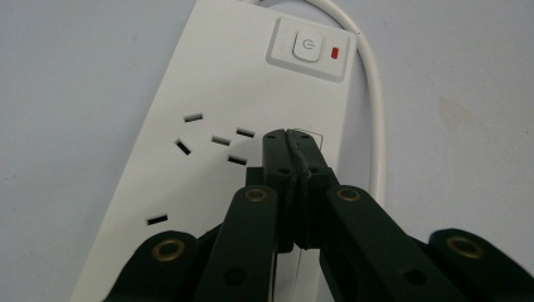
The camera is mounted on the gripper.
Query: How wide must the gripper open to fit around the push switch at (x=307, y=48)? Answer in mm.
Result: 12 mm
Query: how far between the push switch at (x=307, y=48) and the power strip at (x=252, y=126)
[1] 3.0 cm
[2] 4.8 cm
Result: 2
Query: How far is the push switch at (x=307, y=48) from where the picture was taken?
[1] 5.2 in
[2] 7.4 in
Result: 1
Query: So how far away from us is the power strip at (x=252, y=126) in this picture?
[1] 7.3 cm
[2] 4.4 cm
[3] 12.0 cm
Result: 3
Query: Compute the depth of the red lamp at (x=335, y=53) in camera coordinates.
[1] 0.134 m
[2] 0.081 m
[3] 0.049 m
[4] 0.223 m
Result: 1
